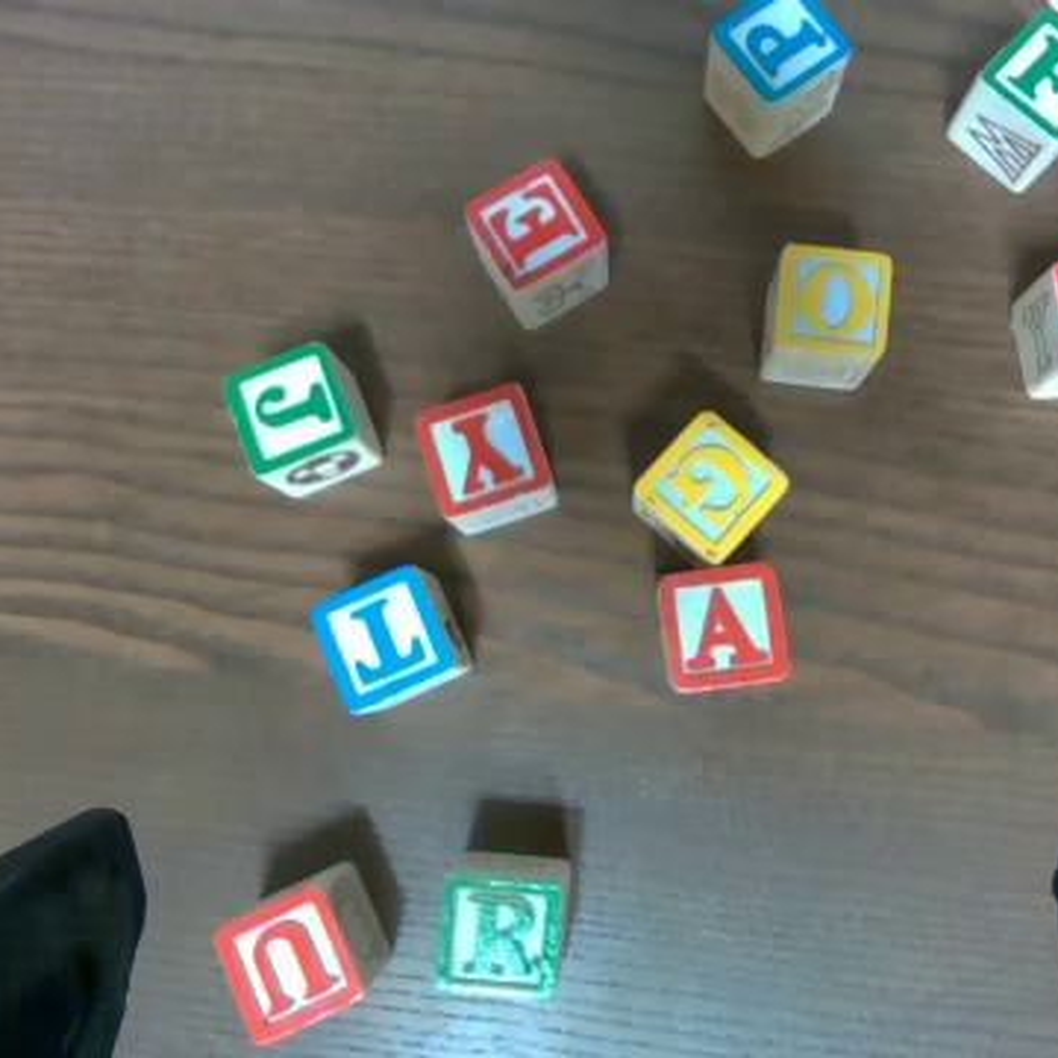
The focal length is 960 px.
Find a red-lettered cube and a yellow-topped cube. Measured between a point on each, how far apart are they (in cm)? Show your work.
Red-lettered cube: pixel (489, 474), depth ~ 25.0 cm
Yellow-topped cube: pixel (712, 486), depth ~ 24.8 cm
Gap across the image ~ 5.8 cm
Depth gap = 25.0 - 24.8 = 0.2 cm
Total distance = sqrt(gap across the image**2 + depth gap**2) = sqrt(5.8**2 + 0.2**2) = 5.8 cm
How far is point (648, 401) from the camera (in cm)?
28.2
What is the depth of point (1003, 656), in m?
0.268
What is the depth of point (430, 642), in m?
0.244
